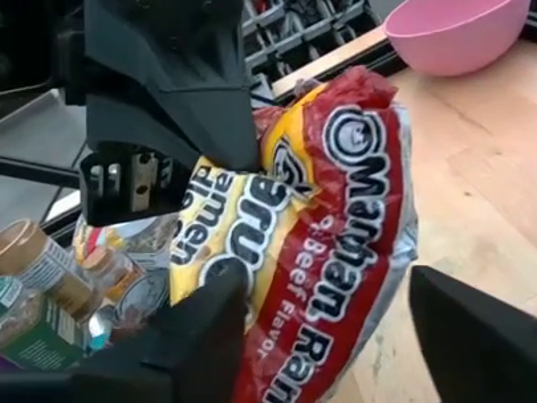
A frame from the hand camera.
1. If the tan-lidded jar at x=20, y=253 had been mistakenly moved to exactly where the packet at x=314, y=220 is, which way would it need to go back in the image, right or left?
Left.
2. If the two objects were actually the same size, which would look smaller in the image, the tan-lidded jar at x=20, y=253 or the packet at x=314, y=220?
The tan-lidded jar.
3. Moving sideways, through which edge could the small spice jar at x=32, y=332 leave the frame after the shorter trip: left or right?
Left.
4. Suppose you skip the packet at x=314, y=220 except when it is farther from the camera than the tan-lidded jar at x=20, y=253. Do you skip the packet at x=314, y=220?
Yes.
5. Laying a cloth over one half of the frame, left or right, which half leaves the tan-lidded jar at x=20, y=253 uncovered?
Right.
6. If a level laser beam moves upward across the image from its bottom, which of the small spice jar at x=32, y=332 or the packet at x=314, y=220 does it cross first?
The small spice jar.
